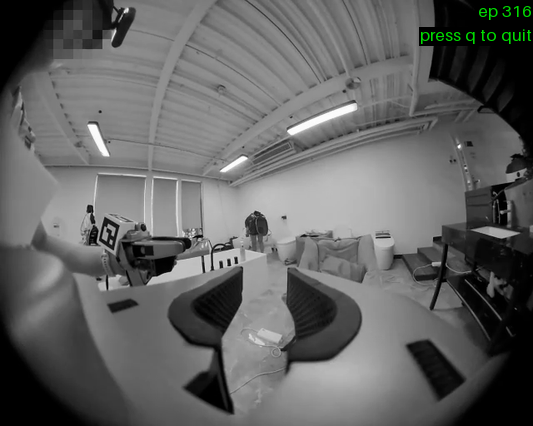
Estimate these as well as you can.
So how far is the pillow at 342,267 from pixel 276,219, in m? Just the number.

3.07

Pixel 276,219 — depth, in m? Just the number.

3.89

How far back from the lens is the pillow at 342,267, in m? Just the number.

0.83

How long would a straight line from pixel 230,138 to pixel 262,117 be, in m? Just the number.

0.93

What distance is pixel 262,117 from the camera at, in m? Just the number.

2.02

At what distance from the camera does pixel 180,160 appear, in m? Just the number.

3.16

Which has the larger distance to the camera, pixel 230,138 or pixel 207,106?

pixel 230,138

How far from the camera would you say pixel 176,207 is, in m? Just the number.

3.61

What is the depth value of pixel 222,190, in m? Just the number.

4.78

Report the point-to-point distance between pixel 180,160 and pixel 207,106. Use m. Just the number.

2.24

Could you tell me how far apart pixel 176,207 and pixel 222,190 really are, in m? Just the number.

1.80

